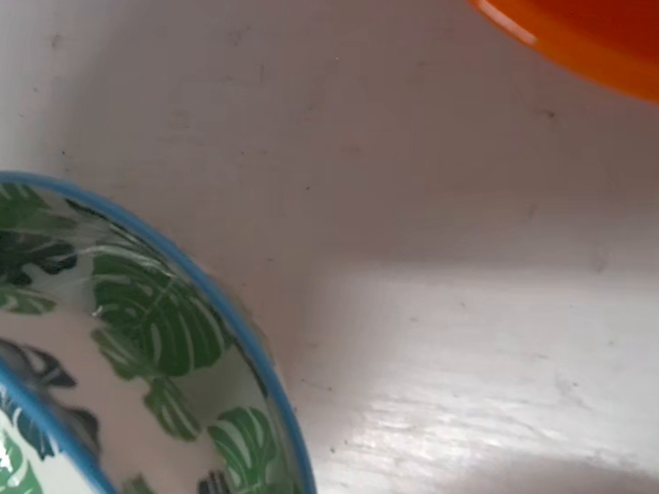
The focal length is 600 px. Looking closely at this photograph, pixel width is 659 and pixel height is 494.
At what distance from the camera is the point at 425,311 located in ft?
0.486

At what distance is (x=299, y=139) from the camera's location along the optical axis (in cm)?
14.6

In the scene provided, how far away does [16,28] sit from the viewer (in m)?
0.156

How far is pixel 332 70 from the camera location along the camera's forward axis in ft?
0.463

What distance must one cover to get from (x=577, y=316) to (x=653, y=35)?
7.1 centimetres

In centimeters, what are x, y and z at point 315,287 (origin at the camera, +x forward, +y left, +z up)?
(15.3, 0.4, -1.0)

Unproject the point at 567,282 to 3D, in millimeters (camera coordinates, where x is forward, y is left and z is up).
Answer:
(140, -49, -8)

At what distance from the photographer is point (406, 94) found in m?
0.139

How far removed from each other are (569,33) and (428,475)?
11.1 centimetres

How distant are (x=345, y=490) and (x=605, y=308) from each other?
0.077 meters

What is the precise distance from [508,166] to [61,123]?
0.113m

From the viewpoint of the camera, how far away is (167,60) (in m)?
0.149

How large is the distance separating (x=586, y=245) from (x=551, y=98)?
0.095 ft

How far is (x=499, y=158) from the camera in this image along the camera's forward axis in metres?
0.138

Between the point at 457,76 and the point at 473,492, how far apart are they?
3.67 inches

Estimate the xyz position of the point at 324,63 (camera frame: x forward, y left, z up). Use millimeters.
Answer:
(141, 2, 37)

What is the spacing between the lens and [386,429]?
158 mm

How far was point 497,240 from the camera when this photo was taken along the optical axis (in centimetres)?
14.1
